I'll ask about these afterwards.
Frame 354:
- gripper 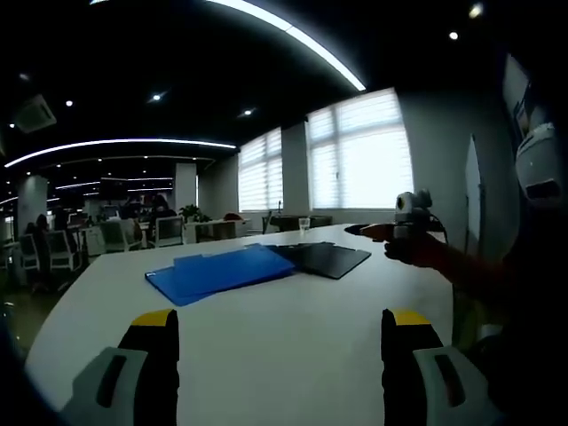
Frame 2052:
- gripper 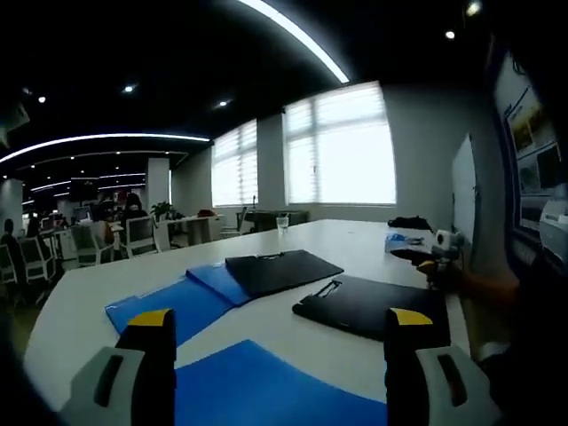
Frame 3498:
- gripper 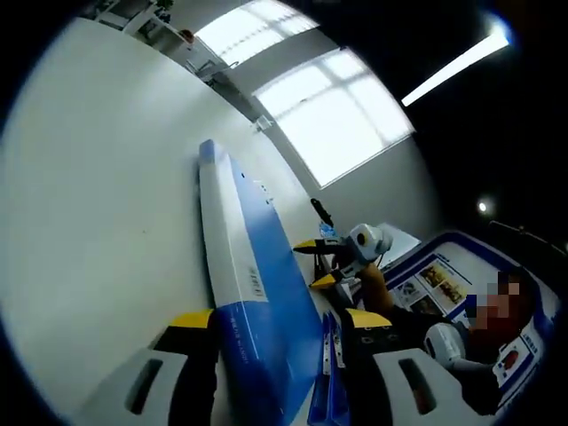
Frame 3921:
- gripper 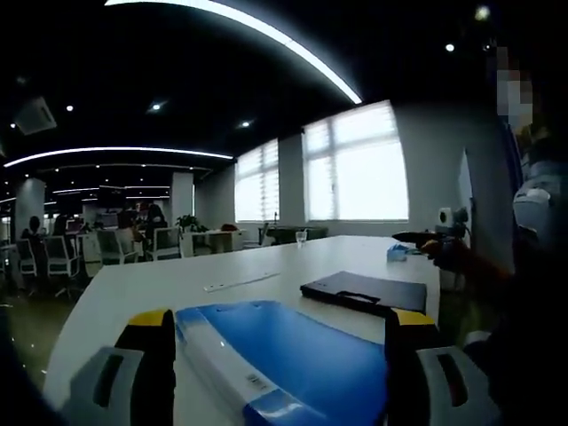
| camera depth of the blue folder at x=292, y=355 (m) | 0.21 |
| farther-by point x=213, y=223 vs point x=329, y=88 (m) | 4.15 |
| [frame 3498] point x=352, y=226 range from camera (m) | 2.48 |
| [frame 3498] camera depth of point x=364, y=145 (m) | 2.22 |
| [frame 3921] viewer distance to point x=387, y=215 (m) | 2.25 |
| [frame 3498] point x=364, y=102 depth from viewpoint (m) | 2.06 |
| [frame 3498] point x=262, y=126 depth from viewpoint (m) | 1.04 |
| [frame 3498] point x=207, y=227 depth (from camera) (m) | 0.16 |
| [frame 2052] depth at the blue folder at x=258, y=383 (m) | 0.18 |
